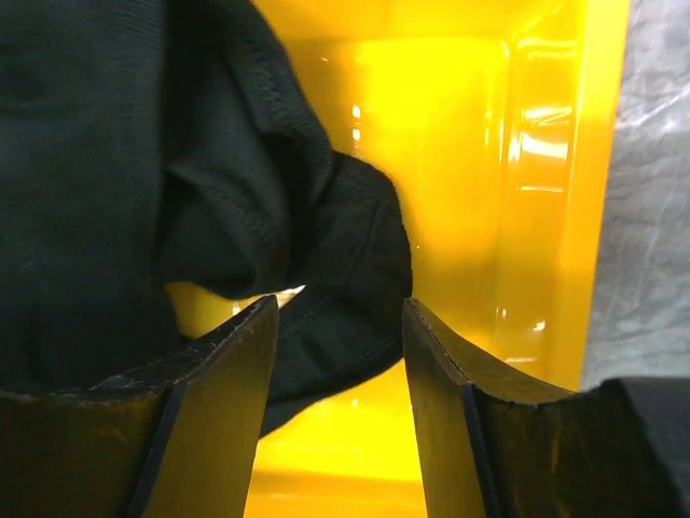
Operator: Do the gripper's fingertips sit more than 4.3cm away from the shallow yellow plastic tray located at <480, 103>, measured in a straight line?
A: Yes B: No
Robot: A
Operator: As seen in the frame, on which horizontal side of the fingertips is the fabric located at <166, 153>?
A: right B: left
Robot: B
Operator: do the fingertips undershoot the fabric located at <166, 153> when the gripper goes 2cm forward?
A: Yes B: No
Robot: A
